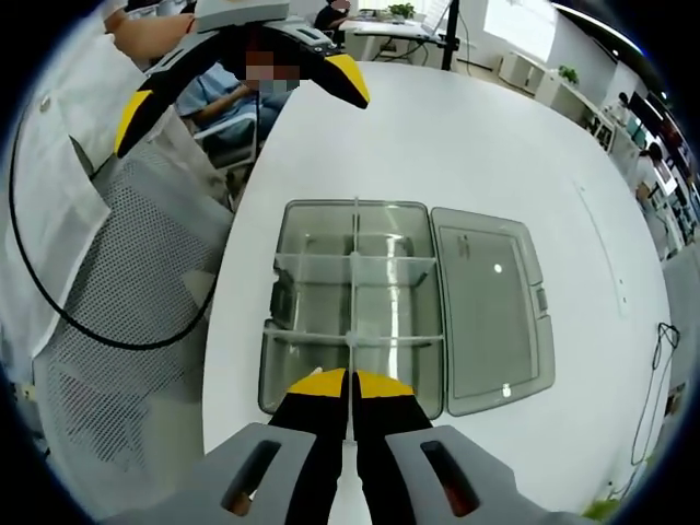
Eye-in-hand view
> Is the box at <268, 372> or the surface at <251, 190> the nearer one?
box at <268, 372>
> Is the surface at <453, 451> or the surface at <442, 410> the nearer one?
surface at <453, 451>
> Is the surface at <246, 366> or the surface at <293, 133> the nearer one?
surface at <246, 366>
> Is the surface at <226, 165> or the surface at <481, 162> the nearer one?
surface at <481, 162>
